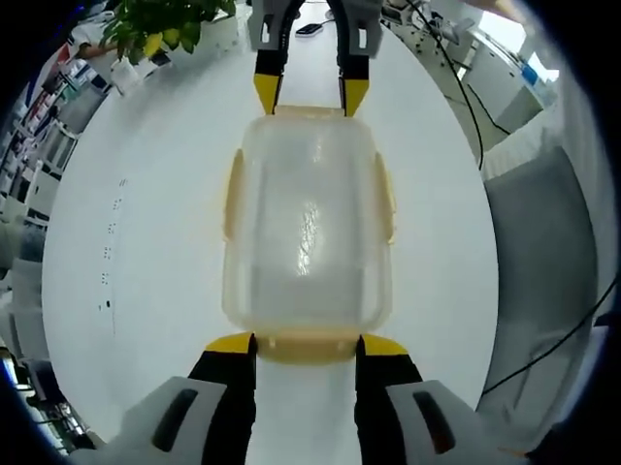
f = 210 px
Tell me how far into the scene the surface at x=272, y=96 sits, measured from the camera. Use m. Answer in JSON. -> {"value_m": 0.138}
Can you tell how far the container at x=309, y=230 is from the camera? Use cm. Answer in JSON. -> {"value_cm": 18.0}
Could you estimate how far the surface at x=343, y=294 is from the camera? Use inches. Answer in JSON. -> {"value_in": 6.5}
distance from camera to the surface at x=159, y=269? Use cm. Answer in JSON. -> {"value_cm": 21.0}
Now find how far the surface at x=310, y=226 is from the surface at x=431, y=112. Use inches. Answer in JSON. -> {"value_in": 12.1}
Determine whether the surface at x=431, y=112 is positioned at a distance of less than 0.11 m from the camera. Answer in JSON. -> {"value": false}
